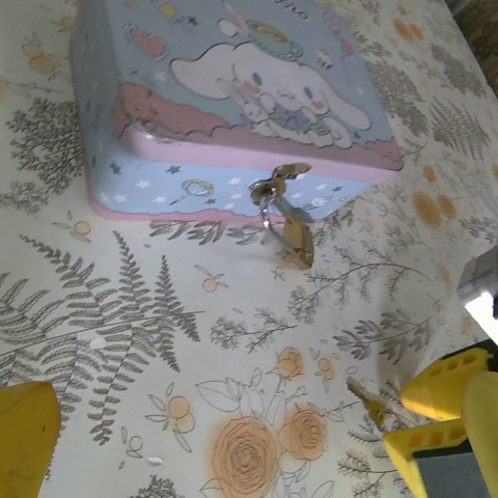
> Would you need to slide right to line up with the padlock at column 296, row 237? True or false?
true
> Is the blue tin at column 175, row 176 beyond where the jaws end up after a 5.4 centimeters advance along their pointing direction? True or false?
true
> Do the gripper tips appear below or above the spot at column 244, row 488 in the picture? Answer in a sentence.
In the picture, the gripper tips are above the spot at column 244, row 488.
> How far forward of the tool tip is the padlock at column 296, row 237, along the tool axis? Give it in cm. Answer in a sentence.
Ignoring sideways offset, the padlock at column 296, row 237 is ahead of the fingertips along the gripper's pointing direction by 15.9 centimeters.
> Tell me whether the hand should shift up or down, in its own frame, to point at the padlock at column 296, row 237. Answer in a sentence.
In the gripper frame, pointing straight at the padlock at column 296, row 237 requires the gripper to move down.
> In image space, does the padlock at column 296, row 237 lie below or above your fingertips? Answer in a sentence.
In the photo, the padlock at column 296, row 237 is above the fingertips.
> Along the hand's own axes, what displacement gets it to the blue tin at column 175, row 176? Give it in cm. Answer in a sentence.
Measured from the fingertips in gripper coordinates, the blue tin at column 175, row 176 lies 3.7 centimeters left, 2.1 centimeters up and 11.2 centimeters forward.
